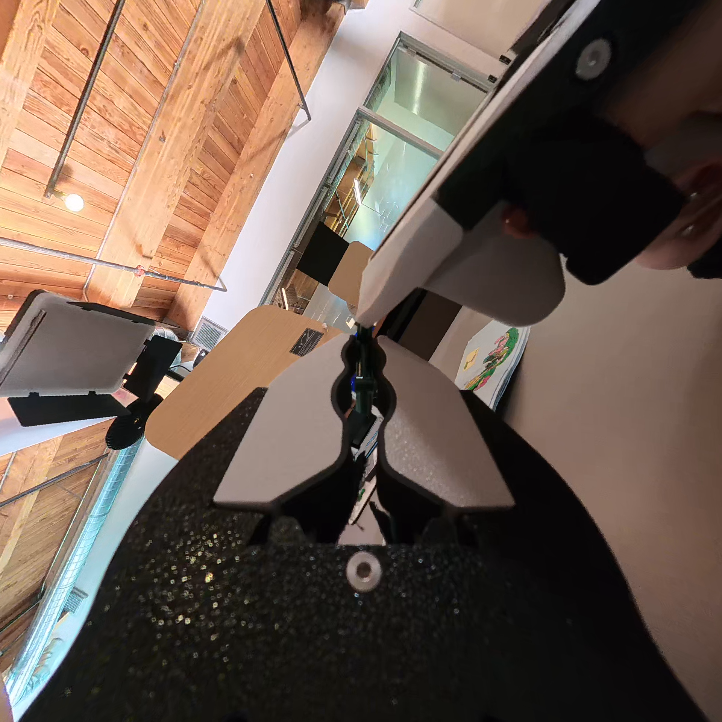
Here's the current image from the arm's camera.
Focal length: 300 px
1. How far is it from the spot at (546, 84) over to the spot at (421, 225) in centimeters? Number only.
3.7
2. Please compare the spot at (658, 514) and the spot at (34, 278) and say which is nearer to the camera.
spot at (658, 514)
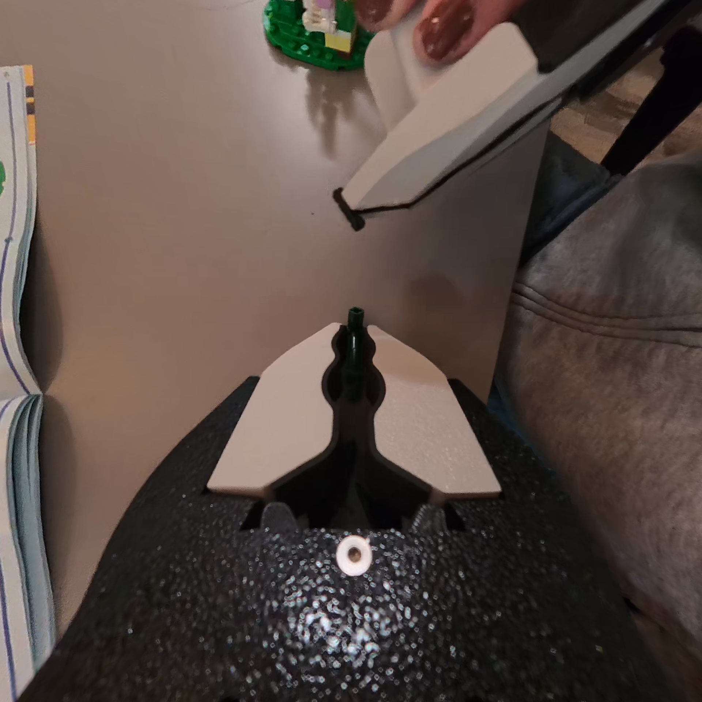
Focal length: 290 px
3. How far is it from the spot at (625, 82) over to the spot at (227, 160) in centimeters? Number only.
200.0
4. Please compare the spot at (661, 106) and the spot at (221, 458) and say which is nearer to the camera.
spot at (221, 458)
